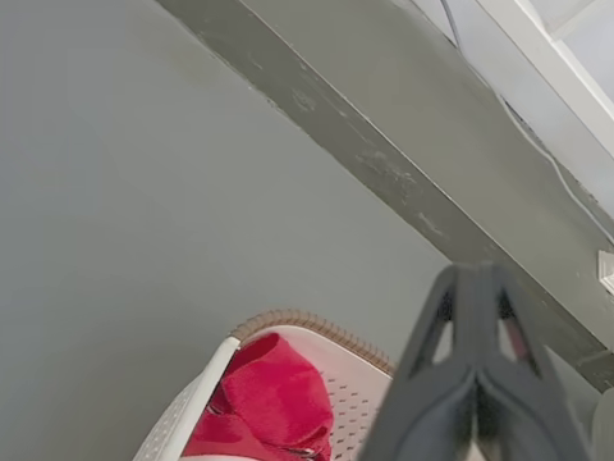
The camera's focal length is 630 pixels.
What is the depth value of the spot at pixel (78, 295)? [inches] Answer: approximately 20.9 in
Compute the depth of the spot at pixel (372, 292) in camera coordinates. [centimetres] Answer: approximately 71.8 cm
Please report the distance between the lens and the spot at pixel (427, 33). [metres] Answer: approximately 0.933 m
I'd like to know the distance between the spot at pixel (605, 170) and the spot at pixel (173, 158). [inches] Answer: approximately 29.7 in
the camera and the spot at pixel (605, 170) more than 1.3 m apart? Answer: no
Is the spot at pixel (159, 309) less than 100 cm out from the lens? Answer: yes
